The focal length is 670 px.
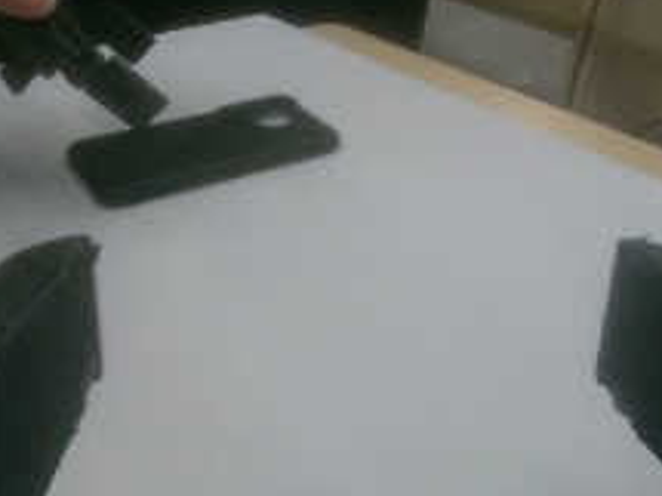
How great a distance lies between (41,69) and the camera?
1.067 ft

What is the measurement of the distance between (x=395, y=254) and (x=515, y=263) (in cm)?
6.2

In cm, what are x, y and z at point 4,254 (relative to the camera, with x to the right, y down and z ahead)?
(-16.5, 0.3, 32.8)

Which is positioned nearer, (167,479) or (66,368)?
(66,368)

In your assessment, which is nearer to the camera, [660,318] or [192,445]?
[660,318]

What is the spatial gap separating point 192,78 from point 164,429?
1.158 feet

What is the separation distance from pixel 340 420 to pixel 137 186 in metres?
0.194

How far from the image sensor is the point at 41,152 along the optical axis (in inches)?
16.35

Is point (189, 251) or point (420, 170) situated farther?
point (420, 170)

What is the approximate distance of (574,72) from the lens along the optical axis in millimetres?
1785

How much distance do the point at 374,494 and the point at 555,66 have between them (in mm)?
2287

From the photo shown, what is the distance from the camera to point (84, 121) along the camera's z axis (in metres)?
0.453

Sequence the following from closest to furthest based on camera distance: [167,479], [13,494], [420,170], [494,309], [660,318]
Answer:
[13,494] → [660,318] → [167,479] → [494,309] → [420,170]

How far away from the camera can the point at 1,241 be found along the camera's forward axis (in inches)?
13.23

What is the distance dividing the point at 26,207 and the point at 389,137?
0.242 m

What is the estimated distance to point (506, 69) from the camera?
244.3 cm

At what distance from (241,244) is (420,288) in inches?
3.73

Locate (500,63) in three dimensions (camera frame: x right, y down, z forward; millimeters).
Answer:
(612, -675, 2460)

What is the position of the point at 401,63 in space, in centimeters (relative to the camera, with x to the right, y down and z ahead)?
(6.6, -17.6, 63.8)

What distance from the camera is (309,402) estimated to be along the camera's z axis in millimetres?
265

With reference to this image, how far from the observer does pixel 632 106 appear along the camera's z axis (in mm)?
1956

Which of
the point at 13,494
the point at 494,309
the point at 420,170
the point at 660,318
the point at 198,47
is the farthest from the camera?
the point at 198,47

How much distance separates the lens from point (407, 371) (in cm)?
28.3
